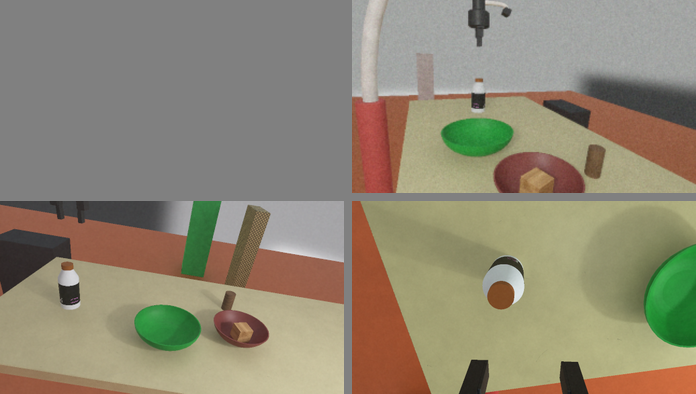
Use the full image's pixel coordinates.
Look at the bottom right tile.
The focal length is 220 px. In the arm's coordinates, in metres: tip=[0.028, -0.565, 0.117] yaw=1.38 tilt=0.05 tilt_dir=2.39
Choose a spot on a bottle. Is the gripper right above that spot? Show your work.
Bottle: at (504, 281)
Where the gripper would land: (522, 291)
Gap right in the image ≈ -0.021 m
Gap up in the image ≈ 0.019 m
Image right, in the arm's axes = (cos(yaw), sin(yaw)) = (cos(1.38), sin(1.38)) = (0.190, 0.982)
Image up, in the arm's axes = (-sin(yaw), cos(yaw)) = (-0.982, 0.190)
Move = gap right * image right + gap up * image up = -0.021 * (0.190, 0.982) + 0.019 * (-0.982, 0.190) = (-0.023, -0.017) m
New position = tip + move = (0.028, -0.565) + (-0.023, -0.017) = (0.005, -0.582) m
Distance to move = sqrt((-0.023)^2 + (-0.017)^2) = 0.029 m
Lined up (within 0.02 m)? 0.029 >= 0.02, so no
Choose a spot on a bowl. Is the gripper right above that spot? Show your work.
Bowl: at (673, 299)
Where the gripper would land: (522, 291)
Gap right in the image ≈ 0.264 m
Gap up in the image ≈ -0.041 m
Image right, in the arm's axes = (cos(yaw), sin(yaw)) = (cos(1.38), sin(1.38)) = (0.190, 0.982)
Image up, in the arm's axes = (-sin(yaw), cos(yaw)) = (-0.982, 0.190)
Move = gap right * image right + gap up * image up = 0.264 * (0.190, 0.982) + (-0.041) * (-0.982, 0.190) = (0.090, 0.251) m
New position = tip + move = (0.028, -0.565) + (0.090, 0.251) = (0.118, -0.314) m
Distance to move = sqrt(0.090^2 + 0.251^2) = 0.267 m
Lined up (within 0.02 m)? 0.267 >= 0.02, so no
